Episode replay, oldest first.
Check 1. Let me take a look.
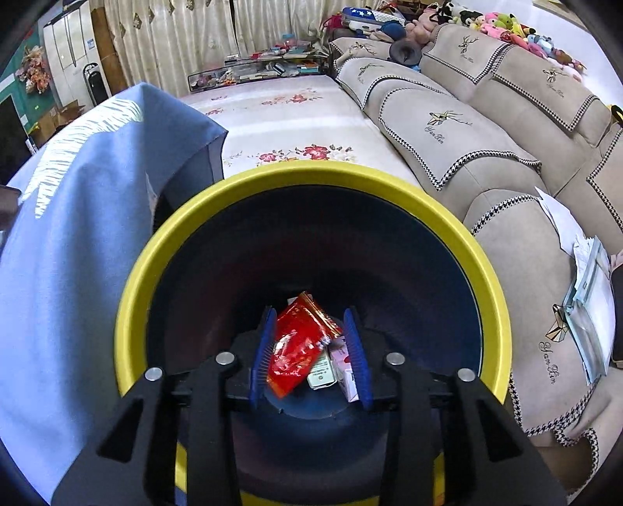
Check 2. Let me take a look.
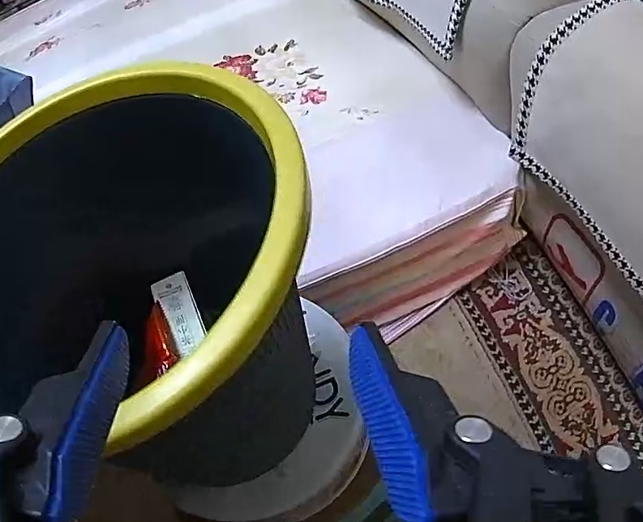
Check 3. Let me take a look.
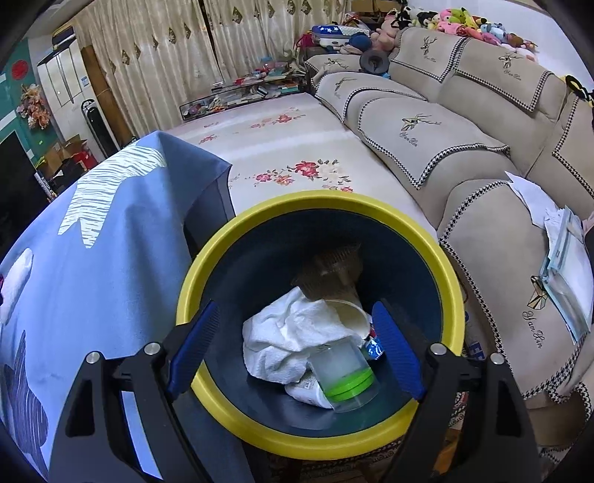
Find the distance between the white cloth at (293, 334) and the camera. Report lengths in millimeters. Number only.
212
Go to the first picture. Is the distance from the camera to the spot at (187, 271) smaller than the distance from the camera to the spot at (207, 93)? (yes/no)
yes
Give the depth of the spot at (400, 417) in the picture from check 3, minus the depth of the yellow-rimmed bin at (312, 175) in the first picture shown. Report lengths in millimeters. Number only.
-61
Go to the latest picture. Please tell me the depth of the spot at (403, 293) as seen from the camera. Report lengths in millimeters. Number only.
216
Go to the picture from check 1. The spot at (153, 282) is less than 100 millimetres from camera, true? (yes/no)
no
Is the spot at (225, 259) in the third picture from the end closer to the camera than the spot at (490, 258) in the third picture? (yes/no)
yes
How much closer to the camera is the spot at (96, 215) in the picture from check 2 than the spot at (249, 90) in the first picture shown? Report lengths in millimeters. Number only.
1175
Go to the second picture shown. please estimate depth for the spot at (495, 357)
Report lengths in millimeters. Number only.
811
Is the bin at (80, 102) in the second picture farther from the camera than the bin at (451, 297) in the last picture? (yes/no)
yes
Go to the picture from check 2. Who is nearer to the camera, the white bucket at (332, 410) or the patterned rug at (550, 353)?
white bucket
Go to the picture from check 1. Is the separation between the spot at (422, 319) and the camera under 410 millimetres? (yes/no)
yes
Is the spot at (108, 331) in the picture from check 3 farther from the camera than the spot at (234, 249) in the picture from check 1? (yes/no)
no
